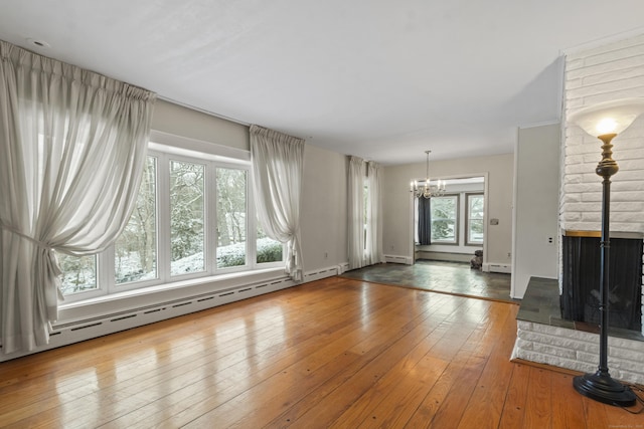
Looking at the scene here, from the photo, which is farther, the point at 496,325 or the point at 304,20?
the point at 496,325

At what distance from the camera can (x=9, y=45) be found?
92.2 inches

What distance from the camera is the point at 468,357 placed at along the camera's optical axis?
256 centimetres

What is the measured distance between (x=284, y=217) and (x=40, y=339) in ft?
10.0

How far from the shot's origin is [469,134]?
4.88m

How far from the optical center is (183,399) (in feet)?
6.40

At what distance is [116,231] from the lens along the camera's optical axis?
2975 millimetres

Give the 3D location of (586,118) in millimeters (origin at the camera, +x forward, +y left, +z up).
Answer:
(1946, -1724, 630)

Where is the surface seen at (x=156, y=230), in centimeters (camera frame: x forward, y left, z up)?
(366, 203, -20)

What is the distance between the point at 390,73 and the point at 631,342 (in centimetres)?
282

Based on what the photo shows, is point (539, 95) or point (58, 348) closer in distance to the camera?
point (58, 348)

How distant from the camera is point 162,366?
239 cm

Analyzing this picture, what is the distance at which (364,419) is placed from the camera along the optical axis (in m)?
1.75

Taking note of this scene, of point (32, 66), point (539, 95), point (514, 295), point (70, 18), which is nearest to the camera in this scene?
point (70, 18)

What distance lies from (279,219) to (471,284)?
3.58m

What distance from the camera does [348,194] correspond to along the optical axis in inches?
258

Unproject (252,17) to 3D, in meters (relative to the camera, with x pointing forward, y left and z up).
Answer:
(2.03, 0.48, 1.34)

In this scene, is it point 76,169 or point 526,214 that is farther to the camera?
point 526,214

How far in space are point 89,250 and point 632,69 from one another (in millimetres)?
4797

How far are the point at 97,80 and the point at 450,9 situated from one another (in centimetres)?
311

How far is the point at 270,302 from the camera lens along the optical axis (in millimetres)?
4203

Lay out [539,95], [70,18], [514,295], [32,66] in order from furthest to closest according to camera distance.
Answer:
[514,295] > [539,95] > [32,66] > [70,18]

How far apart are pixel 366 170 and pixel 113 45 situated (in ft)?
18.4
